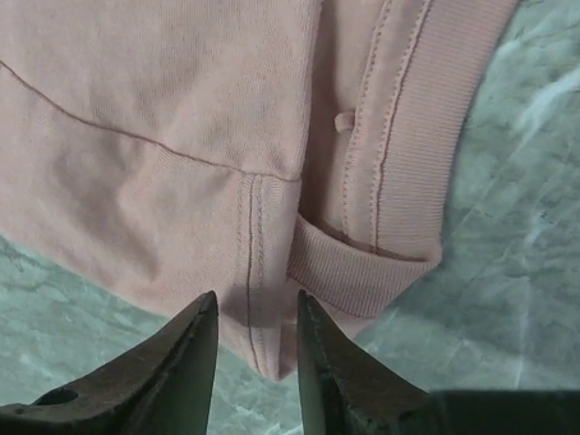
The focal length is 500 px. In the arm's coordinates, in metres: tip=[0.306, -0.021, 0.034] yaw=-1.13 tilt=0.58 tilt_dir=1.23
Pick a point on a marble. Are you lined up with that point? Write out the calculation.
Marble: at (548, 296)
Going straight down, the gripper lands at: (264, 295)
Gap right in the image ~ 0.077 m
Gap up in the image ~ 0.008 m
Image right, in the arm's axes = (cos(yaw), sin(yaw)) = (cos(-1.13), sin(-1.13)) = (0.427, -0.904)
Image up, in the arm's axes = (-sin(yaw), cos(yaw)) = (0.904, 0.427)
Move = gap right * image right + gap up * image up = 0.077 * (0.427, -0.904) + 0.008 * (0.904, 0.427) = (0.040, -0.066) m
Goal = tip + move = (0.306, -0.021) + (0.040, -0.066) = (0.346, -0.087) m
Length of the move = sqrt(0.040**2 + (-0.066)**2) = 0.077 m
Lined up (within 0.02 m)? 0.077 >= 0.02, so no
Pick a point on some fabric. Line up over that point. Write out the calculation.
Fabric: at (184, 118)
Going straight down, the gripper lands at: (264, 295)
Gap right in the image ~ -0.030 m
Gap up in the image ~ 0.049 m
Image right, in the arm's axes = (cos(yaw), sin(yaw)) = (cos(-1.13), sin(-1.13)) = (0.427, -0.904)
Image up, in the arm's axes = (-sin(yaw), cos(yaw)) = (0.904, 0.427)
Move = gap right * image right + gap up * image up = -0.030 * (0.427, -0.904) + 0.049 * (0.904, 0.427) = (0.031, 0.048) m
Goal = tip + move = (0.306, -0.021) + (0.031, 0.048) = (0.337, 0.027) m
Length of the move = sqrt(0.031**2 + 0.048**2) = 0.057 m
Lined up already (within 0.02 m)? 0.057 >= 0.02, so no
